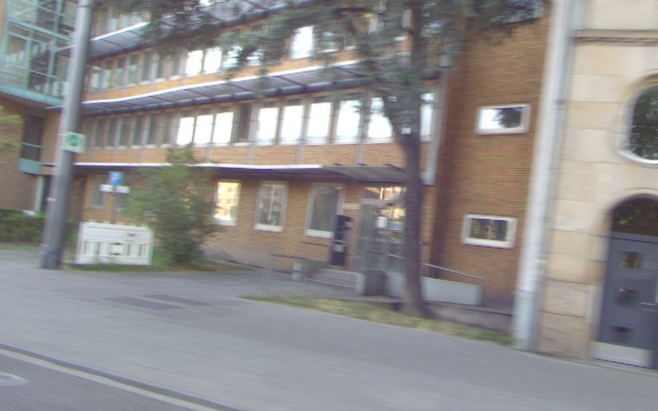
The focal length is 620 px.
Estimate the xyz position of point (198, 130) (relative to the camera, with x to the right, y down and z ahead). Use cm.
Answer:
(-561, -310, 2805)

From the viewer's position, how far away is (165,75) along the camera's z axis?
30.6 m

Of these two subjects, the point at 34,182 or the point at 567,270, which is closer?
the point at 567,270

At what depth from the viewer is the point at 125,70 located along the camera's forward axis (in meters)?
33.9

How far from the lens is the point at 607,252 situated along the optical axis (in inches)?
411

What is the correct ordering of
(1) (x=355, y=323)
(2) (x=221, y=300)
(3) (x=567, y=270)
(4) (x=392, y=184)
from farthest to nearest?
(4) (x=392, y=184)
(2) (x=221, y=300)
(1) (x=355, y=323)
(3) (x=567, y=270)

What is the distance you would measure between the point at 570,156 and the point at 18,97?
34.7 meters

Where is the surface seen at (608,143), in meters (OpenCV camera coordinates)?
(4.79, -1.03, 10.17)

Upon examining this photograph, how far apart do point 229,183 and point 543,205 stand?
1872 centimetres

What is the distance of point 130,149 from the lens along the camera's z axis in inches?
1272

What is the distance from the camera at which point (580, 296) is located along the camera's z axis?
10019mm

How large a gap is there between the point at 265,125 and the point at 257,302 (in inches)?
524

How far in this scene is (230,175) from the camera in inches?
1007

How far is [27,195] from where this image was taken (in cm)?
4085

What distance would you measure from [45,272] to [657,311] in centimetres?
1234

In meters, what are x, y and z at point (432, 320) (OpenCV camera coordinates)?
(2.27, 2.40, 13.13)

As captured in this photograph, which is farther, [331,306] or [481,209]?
[481,209]

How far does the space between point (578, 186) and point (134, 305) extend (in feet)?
25.3

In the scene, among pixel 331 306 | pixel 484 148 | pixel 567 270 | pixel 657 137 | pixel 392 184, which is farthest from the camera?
pixel 392 184

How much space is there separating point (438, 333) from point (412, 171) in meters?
3.67

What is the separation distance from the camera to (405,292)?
44.1 feet

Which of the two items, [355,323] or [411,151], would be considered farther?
[411,151]

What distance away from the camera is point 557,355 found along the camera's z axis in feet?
33.0
